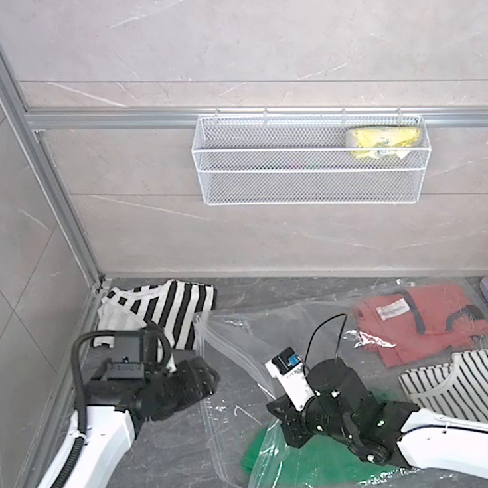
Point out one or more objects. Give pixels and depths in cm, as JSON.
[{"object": "white wire mesh basket", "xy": [350, 157], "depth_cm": 90.8}, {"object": "yellow item in basket", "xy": [369, 140], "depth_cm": 85.6}]
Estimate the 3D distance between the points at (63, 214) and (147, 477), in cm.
61.4
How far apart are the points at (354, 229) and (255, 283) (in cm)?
28.1
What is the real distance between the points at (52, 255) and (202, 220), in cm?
33.2
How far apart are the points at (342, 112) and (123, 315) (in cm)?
66.6
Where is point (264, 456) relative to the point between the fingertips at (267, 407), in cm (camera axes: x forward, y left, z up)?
-0.3, 0.4, -8.4
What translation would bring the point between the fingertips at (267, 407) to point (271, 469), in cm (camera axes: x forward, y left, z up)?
-1.7, -0.8, -10.1
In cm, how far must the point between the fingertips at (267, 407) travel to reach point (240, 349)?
12.2
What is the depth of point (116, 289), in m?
1.187
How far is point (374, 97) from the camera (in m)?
0.926
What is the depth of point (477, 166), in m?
1.037
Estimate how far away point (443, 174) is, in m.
1.053
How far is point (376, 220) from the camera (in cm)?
114.3
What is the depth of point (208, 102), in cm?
93.0
